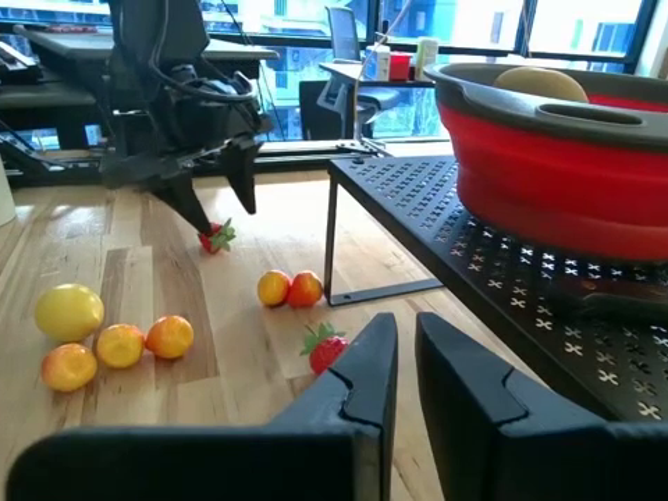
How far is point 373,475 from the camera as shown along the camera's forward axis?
46 millimetres

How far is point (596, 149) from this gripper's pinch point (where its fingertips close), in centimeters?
11.6

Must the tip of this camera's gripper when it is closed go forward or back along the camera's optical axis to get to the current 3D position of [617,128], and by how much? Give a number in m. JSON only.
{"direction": "forward", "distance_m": 0.044}

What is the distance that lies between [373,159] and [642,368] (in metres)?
0.261

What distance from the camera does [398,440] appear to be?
0.283m

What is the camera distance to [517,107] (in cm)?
17.7

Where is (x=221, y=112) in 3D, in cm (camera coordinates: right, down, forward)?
(-9.9, -12.4, 41.2)

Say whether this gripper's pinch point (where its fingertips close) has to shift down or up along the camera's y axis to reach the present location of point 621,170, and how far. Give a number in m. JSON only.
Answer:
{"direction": "up", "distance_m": 0.050}

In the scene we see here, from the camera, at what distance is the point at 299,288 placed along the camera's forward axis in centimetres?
40.8

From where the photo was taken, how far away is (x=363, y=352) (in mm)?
81

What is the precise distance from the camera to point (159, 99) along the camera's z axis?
422 mm

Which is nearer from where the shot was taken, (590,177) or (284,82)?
(590,177)

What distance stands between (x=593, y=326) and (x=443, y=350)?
0.121 metres

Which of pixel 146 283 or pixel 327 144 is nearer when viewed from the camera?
pixel 146 283

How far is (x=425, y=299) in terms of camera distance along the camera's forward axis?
43.1 cm

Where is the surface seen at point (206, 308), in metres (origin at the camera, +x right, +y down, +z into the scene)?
(-0.113, 0.052, 0.413)

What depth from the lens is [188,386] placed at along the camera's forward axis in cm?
32.6

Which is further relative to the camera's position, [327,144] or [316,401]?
[327,144]

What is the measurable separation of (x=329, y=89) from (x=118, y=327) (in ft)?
10.661

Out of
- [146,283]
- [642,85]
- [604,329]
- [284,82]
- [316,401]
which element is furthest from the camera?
[284,82]

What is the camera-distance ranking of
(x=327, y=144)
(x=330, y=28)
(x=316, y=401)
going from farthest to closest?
1. (x=330, y=28)
2. (x=327, y=144)
3. (x=316, y=401)

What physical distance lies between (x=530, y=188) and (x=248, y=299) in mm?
289

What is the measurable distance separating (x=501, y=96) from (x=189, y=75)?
32.0 centimetres

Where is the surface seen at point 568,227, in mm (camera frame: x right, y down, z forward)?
(111, -11, 205)

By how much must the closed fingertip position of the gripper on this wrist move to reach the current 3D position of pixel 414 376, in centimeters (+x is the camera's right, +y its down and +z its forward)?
(4.1, 7.6, 22.7)

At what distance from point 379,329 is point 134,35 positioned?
0.362 m

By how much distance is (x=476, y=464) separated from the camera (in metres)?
0.064
